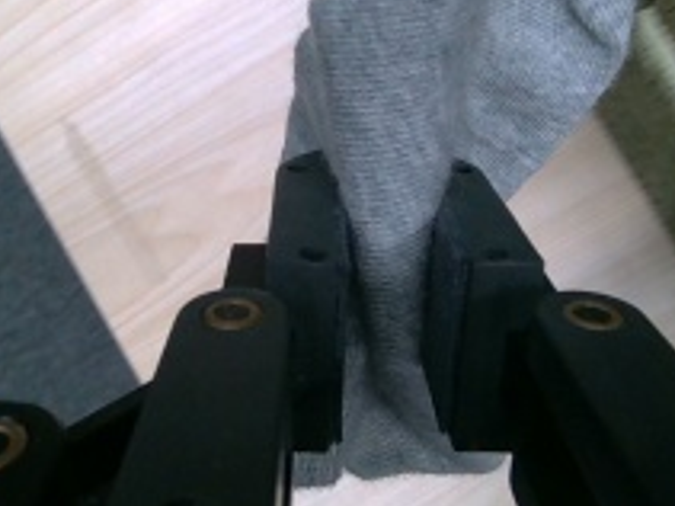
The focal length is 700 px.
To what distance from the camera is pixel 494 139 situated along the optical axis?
12.6cm

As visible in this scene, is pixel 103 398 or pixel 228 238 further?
pixel 103 398

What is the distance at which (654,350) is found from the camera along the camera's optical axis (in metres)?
0.071

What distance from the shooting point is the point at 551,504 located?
7.6 cm

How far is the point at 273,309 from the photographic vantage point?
7.7cm

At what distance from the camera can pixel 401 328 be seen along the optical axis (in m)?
0.104

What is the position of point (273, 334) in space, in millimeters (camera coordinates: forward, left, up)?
(73, 7, -8)

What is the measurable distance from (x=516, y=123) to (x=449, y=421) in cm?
5.7

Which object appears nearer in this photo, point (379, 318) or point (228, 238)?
point (379, 318)

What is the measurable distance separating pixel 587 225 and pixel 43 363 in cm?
89.6

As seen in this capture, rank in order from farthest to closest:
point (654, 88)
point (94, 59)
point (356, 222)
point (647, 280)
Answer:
point (94, 59) > point (647, 280) > point (654, 88) > point (356, 222)

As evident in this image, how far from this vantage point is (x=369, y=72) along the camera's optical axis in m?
0.091

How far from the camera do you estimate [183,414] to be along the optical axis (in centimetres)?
6.2

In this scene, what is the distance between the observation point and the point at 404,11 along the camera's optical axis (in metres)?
0.089

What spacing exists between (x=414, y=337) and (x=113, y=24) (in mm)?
265

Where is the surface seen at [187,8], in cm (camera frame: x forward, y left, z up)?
(30.8, 6.8, 11.1)

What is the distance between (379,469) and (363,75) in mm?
77

